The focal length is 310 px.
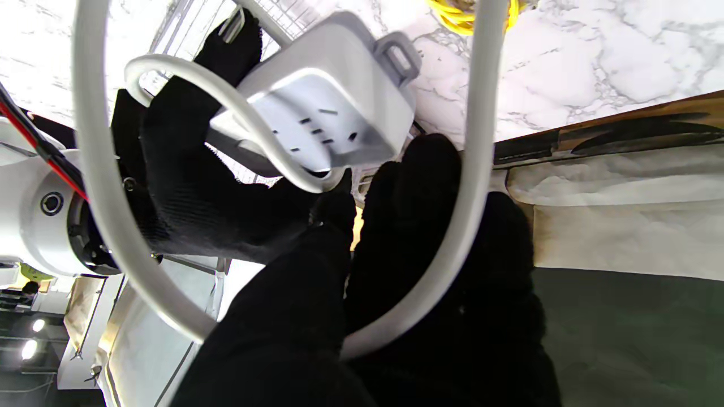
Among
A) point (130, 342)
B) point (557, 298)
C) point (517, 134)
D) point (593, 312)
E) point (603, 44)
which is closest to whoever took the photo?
point (603, 44)

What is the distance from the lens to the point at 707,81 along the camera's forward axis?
327 millimetres

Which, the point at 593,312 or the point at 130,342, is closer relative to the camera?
the point at 593,312

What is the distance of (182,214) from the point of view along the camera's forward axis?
6.00 inches

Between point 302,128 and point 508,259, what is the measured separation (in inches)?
3.54

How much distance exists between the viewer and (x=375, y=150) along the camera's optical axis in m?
0.123

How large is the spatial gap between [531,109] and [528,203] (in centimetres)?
36.6

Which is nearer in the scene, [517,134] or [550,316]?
[517,134]

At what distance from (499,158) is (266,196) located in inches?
31.39

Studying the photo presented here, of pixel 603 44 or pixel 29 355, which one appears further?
pixel 29 355

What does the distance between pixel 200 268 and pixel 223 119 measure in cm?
185.4

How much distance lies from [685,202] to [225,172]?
76.2 cm

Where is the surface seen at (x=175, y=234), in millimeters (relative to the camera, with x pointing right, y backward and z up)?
(-96, -165, -10)

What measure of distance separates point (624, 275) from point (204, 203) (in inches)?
27.40

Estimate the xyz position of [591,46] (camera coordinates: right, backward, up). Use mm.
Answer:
(246, -319, 177)

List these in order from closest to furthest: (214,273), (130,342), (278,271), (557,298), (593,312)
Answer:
(278,271) < (593,312) < (557,298) < (214,273) < (130,342)

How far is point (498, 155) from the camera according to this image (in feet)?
2.678

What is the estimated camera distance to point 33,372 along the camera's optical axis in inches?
189.24

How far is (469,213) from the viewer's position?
9.4 centimetres

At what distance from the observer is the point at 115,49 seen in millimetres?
456

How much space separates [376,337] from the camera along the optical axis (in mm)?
93

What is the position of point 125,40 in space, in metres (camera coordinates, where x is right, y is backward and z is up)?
(-0.328, -0.434, 0.250)

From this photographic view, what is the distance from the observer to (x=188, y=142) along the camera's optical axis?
0.141 meters
